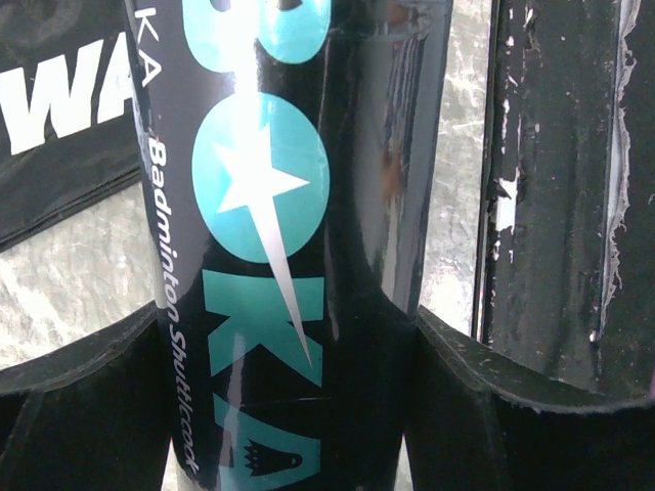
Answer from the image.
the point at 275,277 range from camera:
8 cm
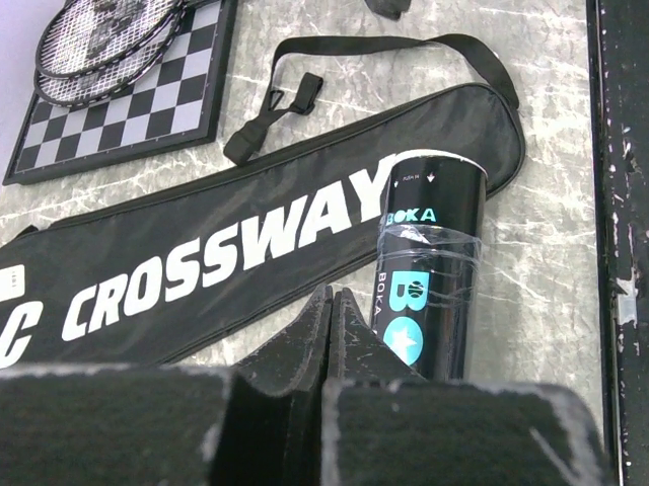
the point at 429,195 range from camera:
26 cm
